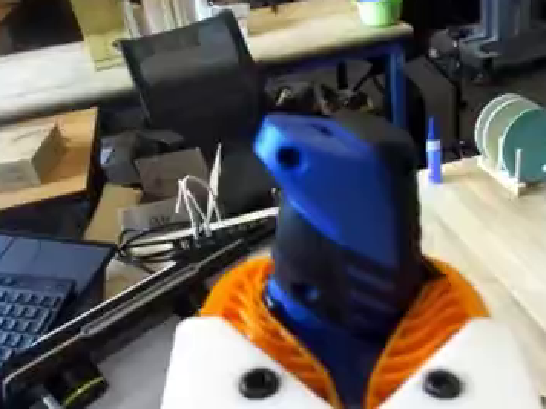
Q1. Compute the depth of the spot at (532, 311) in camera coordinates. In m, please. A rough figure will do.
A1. I'd say 0.64 m.

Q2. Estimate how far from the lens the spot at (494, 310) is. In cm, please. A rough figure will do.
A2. 65 cm from the camera.

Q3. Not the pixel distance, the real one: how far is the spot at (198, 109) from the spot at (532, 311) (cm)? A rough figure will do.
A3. My estimate is 153 cm.

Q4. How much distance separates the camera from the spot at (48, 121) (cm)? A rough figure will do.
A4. It's 177 cm away.

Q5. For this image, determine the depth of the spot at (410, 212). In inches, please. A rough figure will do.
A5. It's about 6 in away.

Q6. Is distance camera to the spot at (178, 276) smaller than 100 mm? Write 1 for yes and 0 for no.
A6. 0

